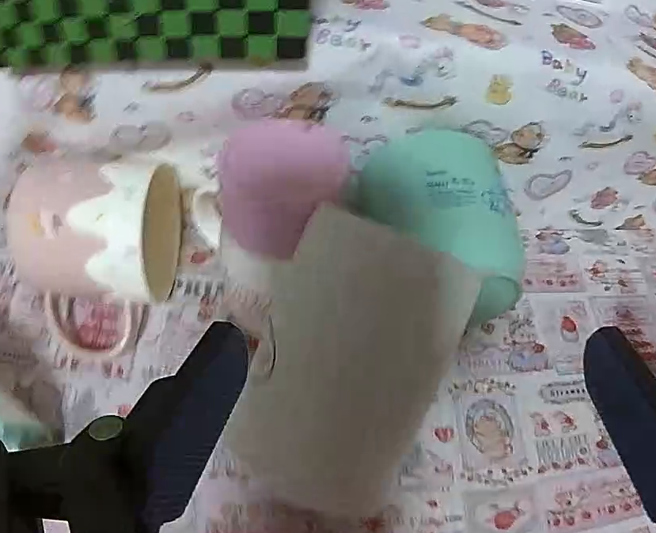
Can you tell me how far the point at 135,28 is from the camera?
0.19m

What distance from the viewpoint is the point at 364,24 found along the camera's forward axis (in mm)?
230

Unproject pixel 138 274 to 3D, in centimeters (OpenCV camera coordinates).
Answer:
(-9.9, 0.6, 24.1)

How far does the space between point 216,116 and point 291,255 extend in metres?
0.10

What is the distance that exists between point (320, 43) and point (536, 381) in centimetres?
23.1

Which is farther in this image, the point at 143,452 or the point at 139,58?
the point at 139,58

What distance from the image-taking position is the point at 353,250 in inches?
7.64

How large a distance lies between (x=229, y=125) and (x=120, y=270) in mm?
98

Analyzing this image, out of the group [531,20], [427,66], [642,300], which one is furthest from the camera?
[642,300]

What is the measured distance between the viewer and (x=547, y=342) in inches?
11.43

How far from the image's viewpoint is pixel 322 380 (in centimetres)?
20.8

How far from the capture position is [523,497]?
23.0 centimetres

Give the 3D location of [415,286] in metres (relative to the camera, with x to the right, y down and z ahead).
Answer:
(0.034, 0.008, 0.192)

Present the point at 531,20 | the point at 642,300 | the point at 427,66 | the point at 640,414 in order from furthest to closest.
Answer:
the point at 642,300 → the point at 531,20 → the point at 427,66 → the point at 640,414

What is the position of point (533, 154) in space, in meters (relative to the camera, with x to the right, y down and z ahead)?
(0.128, -0.069, 0.280)

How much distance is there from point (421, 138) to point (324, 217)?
10.1cm

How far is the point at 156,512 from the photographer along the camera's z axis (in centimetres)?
7.6

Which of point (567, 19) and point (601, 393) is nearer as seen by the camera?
point (601, 393)

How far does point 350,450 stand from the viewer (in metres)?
0.21

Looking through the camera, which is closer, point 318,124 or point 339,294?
point 339,294

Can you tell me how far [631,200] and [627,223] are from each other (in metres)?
0.03

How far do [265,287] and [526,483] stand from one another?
0.574 feet

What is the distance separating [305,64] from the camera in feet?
0.75
